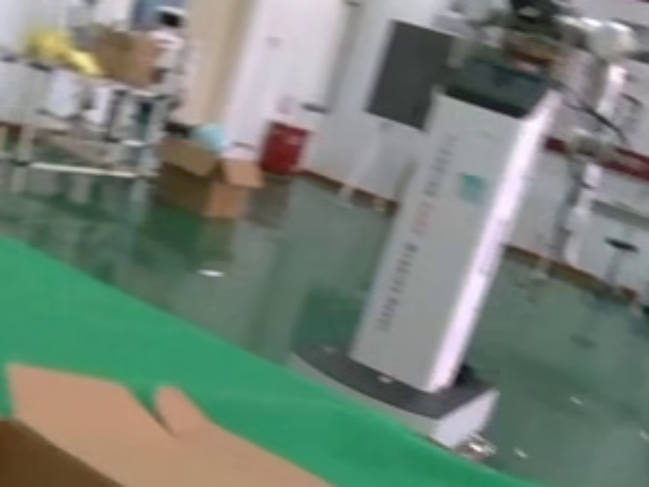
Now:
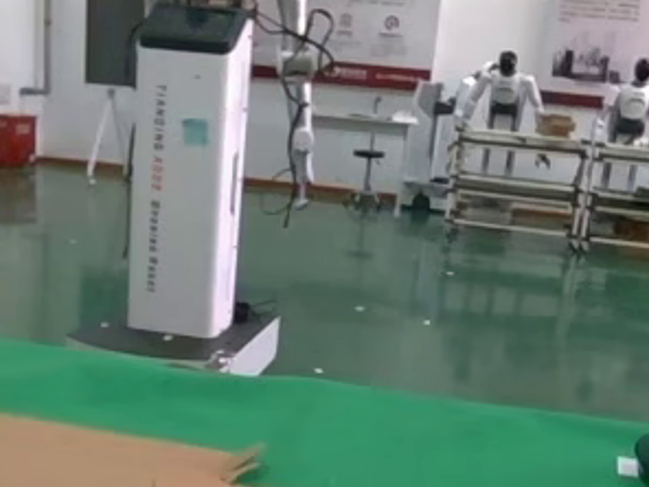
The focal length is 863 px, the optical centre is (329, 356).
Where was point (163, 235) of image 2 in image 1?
[408, 279]
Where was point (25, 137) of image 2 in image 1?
[293, 147]
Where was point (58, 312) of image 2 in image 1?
[278, 319]
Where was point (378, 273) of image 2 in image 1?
[601, 368]
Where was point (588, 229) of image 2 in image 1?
out of view
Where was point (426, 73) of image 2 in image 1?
out of view
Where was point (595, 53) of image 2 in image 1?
out of view
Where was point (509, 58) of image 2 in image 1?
out of view
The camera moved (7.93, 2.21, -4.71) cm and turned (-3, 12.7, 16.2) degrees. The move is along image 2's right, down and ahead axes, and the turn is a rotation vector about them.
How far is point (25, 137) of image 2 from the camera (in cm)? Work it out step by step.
Same point in image 1: (293, 147)
Lens distortion: small
With the camera's turn undone = (293, 147) rotated by (3, -12.7, -16.2) degrees = (29, 136)
Parallax in x = 29 − 25 = 4 px, too small to triangulate
Depth by eye ≈ 685.0 cm
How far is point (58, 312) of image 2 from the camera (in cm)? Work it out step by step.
Same point in image 1: (278, 319)
Lens distortion: small
With the camera's turn undone = (278, 319) rotated by (3, -12.7, -16.2) degrees = (67, 316)
Parallax in x = 67 − 58 = 9 px, too small to triangulate
Depth by eye ≈ 377.2 cm
